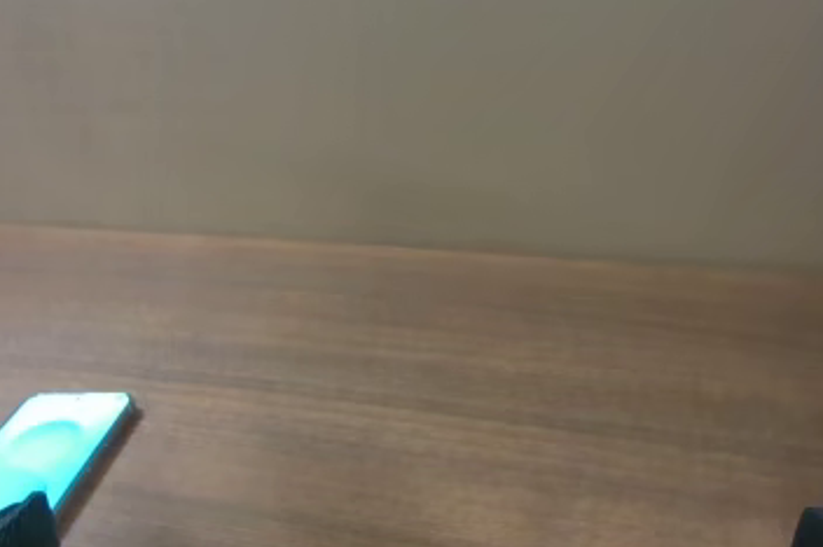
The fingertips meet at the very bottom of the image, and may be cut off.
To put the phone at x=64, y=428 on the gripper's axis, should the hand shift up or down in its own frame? down
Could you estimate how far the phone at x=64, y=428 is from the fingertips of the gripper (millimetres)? 389 mm
